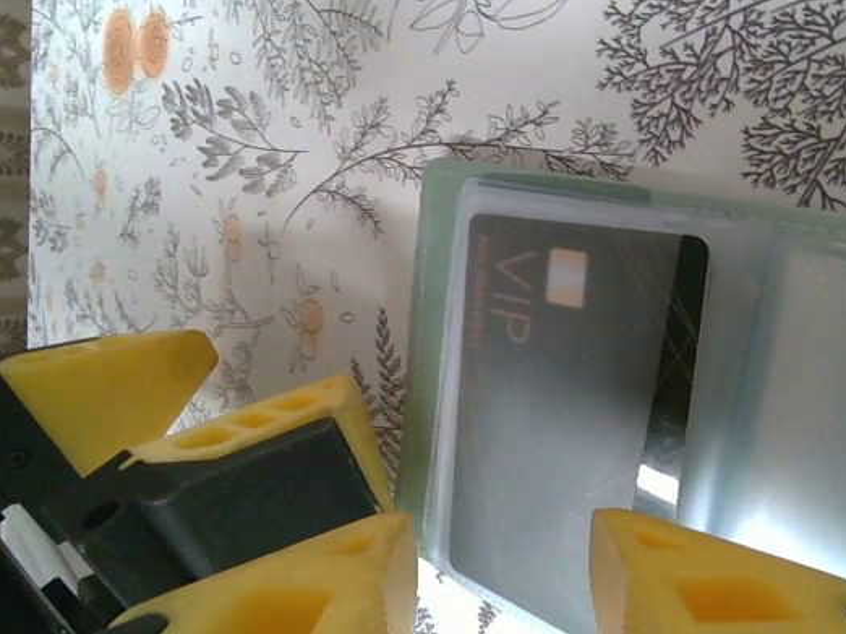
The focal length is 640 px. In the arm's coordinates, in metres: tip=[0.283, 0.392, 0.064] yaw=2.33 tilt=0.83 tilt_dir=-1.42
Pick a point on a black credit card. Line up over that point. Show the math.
Black credit card: pixel (576, 342)
Spot straight below the gripper: (638, 477)
Error right in the picture ≈ -0.012 m
Error up in the picture ≈ 0.027 m
Picture right, in the arm's axes = (cos(yaw), sin(yaw)) = (cos(2.33), sin(2.33)) = (-0.688, 0.725)
Picture up, in the arm's axes = (-sin(yaw), cos(yaw)) = (-0.725, -0.688)
Move = error right * picture right + error up * picture up = -0.012 * (-0.688, 0.725) + 0.027 * (-0.725, -0.688) = (-0.011, -0.027) m
Target = tip + move = (0.283, 0.392) + (-0.011, -0.027) = (0.272, 0.365) m
Length of the move = sqrt((-0.011)^2 + (-0.027)^2) = 0.029 m
Lined up already (within 0.02 m)? 0.029 >= 0.02, so no
